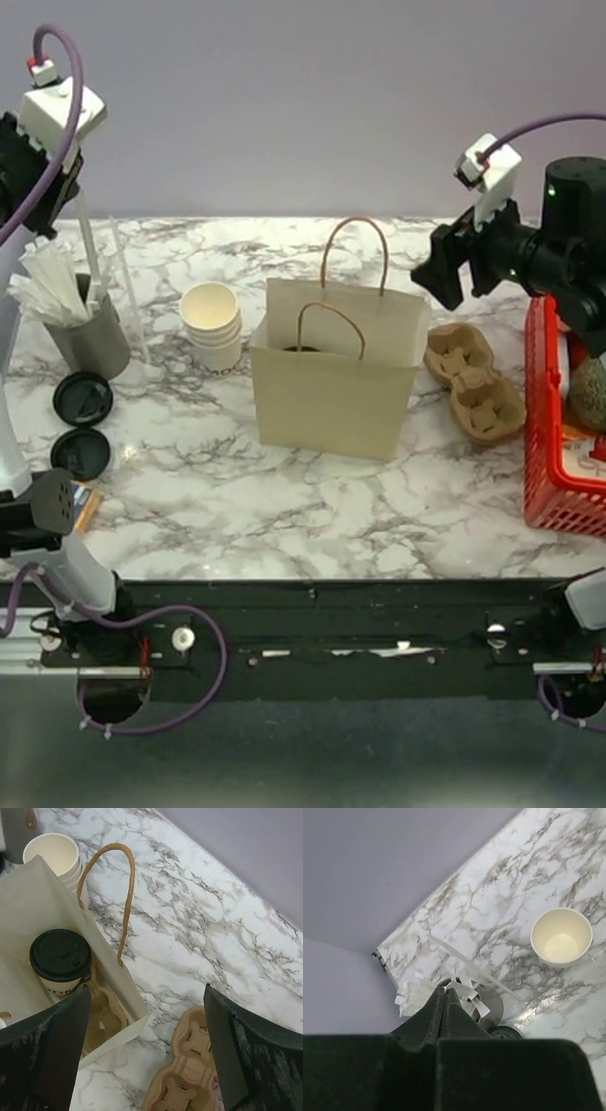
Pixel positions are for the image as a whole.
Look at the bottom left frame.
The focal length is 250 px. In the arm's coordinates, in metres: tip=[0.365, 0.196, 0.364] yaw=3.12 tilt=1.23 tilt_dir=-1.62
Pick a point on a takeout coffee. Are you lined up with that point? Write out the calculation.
Takeout coffee: pixel (61, 955)
Going straight down, the gripper lands at: (143, 1015)
Offset right in the picture ≈ -0.121 m
Offset up in the picture ≈ 0.104 m
Picture right, in the arm's axes = (cos(yaw), sin(yaw)) = (cos(3.12), sin(3.12)) = (-1.000, 0.022)
Picture up, in the arm's axes = (-sin(yaw), cos(yaw)) = (-0.022, -1.000)
Move = offset right * picture right + offset up * picture up = -0.121 * (-1.000, 0.022) + 0.104 * (-0.022, -1.000) = (0.119, -0.107) m
Target = tip + move = (0.365, 0.196) + (0.119, -0.107) = (0.484, 0.089) m
Length of the move = sqrt(0.119^2 + (-0.107)^2) = 0.160 m
Lined up (within 0.02 m)? 0.160 >= 0.02, so no
